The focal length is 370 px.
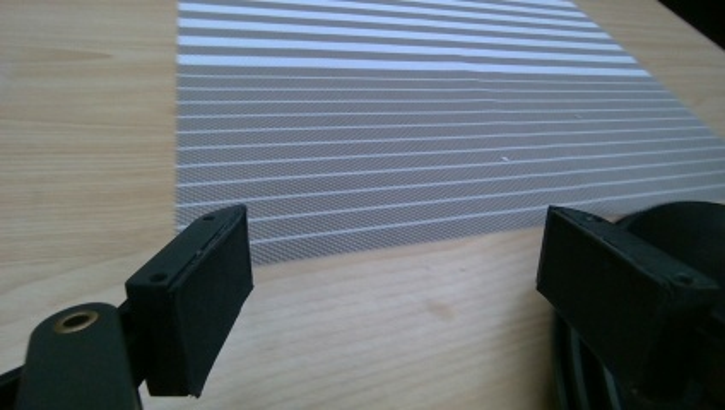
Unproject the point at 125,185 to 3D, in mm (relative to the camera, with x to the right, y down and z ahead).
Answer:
(-117, -9, 183)

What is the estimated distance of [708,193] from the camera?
28.4 centimetres

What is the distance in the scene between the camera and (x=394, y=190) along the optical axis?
0.22m

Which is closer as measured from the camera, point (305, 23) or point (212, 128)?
point (212, 128)

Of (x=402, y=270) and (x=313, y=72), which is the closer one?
(x=402, y=270)

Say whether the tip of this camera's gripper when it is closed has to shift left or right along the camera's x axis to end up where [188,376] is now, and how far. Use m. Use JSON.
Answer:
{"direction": "left", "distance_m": 0.042}

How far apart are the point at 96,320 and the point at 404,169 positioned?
0.19 meters

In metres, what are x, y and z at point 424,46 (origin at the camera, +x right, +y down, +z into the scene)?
(0.056, -0.138, 0.322)

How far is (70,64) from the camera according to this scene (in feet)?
0.73

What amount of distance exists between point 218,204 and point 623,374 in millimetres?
173

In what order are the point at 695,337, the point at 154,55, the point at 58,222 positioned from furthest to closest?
1. the point at 154,55
2. the point at 58,222
3. the point at 695,337

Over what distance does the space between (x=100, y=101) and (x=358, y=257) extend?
17.2cm

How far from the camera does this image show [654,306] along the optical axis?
6.4cm

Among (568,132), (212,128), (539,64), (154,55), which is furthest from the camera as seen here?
(539,64)

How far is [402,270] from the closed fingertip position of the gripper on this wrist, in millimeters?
80

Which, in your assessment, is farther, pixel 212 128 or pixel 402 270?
pixel 212 128

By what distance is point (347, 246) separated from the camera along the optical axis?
189mm

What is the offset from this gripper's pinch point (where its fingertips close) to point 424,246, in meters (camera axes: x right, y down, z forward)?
(0.024, 0.016, 0.086)

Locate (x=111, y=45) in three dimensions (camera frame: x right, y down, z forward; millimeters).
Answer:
(-162, -104, 239)

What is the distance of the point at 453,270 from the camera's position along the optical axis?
0.19 meters

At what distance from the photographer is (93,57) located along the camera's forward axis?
229 mm

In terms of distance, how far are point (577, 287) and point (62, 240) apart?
19.6 centimetres

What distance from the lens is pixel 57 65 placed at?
0.717 ft

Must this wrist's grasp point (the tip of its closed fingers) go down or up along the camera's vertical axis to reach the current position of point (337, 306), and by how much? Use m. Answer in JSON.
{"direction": "down", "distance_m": 0.040}

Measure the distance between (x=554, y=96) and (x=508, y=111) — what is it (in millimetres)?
64

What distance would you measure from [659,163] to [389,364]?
283 mm

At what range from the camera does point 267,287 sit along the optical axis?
0.550 ft
